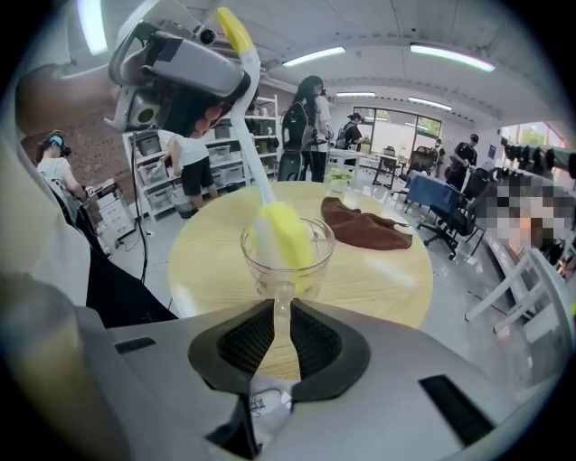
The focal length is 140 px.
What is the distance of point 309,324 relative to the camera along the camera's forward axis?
7.5 centimetres

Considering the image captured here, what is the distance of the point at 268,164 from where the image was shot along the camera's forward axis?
3172 millimetres

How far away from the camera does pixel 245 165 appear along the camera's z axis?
2647 mm

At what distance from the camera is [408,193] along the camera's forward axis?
67.02 inches

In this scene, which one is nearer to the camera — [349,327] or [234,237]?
[349,327]

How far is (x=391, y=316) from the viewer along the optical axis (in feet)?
0.435

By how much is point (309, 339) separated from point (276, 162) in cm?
371.7

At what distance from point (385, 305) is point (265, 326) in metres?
0.160

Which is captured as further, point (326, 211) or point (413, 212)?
point (413, 212)

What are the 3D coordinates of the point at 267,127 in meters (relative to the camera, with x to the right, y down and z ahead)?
(-0.468, -2.370, 2.692)

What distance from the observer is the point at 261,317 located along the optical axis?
0.274 feet

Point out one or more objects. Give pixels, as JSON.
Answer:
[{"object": "cup", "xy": [286, 257]}]

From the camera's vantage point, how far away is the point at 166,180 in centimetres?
163.2

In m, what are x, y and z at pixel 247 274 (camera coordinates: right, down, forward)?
(-0.060, 0.065, 0.194)

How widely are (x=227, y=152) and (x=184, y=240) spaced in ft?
8.701

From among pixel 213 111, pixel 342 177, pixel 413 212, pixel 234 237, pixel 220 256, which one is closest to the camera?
pixel 213 111

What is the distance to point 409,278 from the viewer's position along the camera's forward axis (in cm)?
17.3

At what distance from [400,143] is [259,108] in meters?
4.542
